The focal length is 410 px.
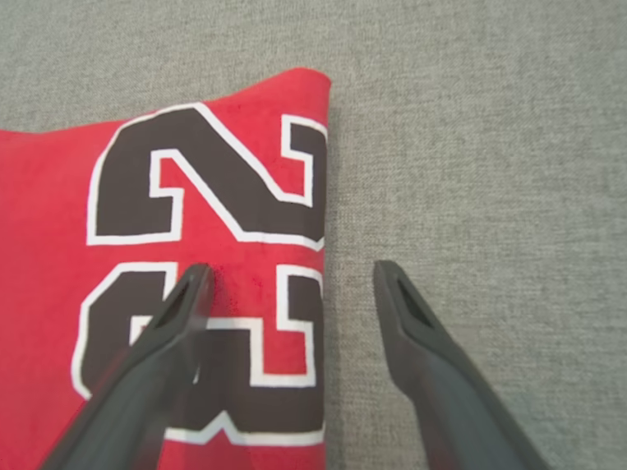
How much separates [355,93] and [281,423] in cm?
11.1

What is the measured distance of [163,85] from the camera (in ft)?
0.543

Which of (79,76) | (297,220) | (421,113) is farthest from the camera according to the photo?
(79,76)

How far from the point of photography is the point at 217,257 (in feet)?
0.369

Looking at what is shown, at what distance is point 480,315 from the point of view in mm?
119

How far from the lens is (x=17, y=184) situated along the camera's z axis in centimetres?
14.1

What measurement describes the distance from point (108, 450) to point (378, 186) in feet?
0.345

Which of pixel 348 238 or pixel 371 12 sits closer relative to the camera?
pixel 348 238

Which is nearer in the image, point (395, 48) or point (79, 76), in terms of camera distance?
point (395, 48)

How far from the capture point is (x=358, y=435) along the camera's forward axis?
0.116m

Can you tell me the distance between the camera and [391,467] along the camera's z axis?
113 millimetres

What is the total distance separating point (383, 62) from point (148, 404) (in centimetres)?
13.4

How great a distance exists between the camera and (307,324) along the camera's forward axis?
108 millimetres

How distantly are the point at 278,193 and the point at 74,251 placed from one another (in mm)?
68

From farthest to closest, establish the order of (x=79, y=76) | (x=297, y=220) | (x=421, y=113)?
(x=79, y=76), (x=421, y=113), (x=297, y=220)

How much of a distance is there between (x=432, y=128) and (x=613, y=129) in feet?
0.170

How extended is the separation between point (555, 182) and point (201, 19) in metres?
0.152

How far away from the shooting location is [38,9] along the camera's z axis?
208 millimetres

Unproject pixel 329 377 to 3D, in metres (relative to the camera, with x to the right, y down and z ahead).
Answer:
(0.005, 0.043, 0.121)

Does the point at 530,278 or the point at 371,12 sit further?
the point at 371,12

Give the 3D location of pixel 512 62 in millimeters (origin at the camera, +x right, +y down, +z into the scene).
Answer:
(66, -57, 140)

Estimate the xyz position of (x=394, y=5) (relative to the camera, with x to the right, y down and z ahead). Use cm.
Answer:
(3.0, -8.7, 15.7)

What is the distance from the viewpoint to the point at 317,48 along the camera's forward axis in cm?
15.6
